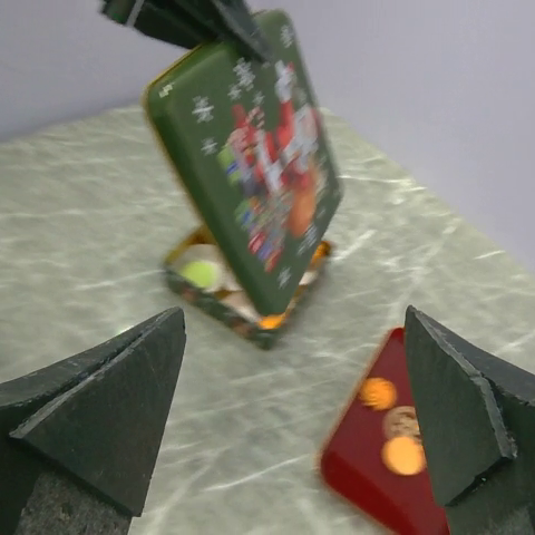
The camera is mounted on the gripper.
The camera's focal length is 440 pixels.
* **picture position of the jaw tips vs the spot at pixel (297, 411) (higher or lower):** Higher
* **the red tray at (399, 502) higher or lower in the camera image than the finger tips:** Lower
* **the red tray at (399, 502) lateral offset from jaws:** 4.2 inches right
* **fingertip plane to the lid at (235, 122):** 6.0 inches
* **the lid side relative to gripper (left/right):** Left
